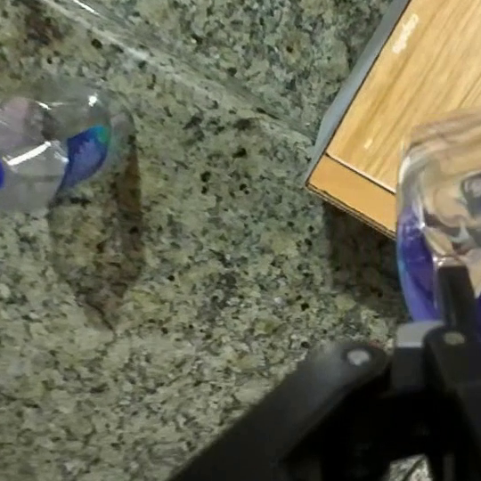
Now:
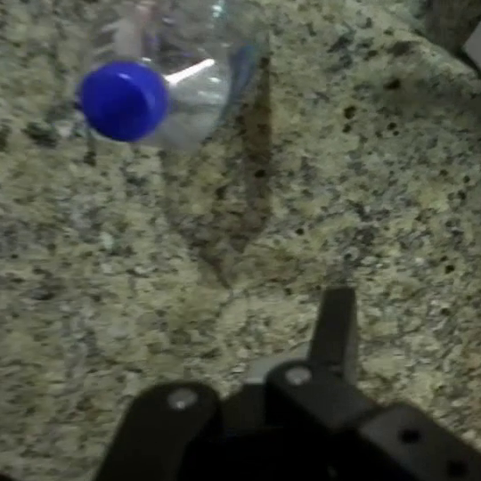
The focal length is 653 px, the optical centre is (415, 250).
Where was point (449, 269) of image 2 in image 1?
[304, 306]
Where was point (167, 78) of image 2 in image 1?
[10, 158]
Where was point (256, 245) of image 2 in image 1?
[134, 291]
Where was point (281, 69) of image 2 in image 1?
[146, 144]
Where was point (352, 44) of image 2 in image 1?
[203, 122]
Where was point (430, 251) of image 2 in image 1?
[286, 291]
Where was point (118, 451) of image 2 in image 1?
on the gripper
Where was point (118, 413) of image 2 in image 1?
[20, 447]
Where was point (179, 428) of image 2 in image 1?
on the gripper
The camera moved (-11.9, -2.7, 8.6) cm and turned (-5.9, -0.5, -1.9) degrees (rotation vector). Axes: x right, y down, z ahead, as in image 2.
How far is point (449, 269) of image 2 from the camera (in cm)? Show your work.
In image 1: (304, 306)
Lens distortion: small
With the camera's turn undone = (304, 306) rotated by (5.9, 0.5, 1.9) degrees = (310, 235)
Shift in x = 310 - 449 = -139 px
Pixels from centre = 310 - 415 = -105 px
Depth = (focal length * move right - pixels from centre * move ahead) / shift = (653 * (-11.9) - (-105) * 8.6) / (-139) = (-7770.7 - (-903)) / (-139) = -6867.7 / (-139) = 49.4 cm
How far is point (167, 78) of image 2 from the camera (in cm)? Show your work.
In image 1: (10, 158)
Lens distortion: small
With the camera's turn undone = (10, 158) rotated by (5.9, 0.5, 1.9) degrees = (14, 75)
Shift in x = 14 - 167 = -153 px
Pixels from centre = 14 - 415 = -401 px
Depth = (focal length * move right - pixels from centre * move ahead) / shift = (653 * (-11.9) - (-401) * 8.6) / (-153) = (-7770.7 - (-3448.6)) / (-153) = -4322.1 / (-153) = 28.2 cm
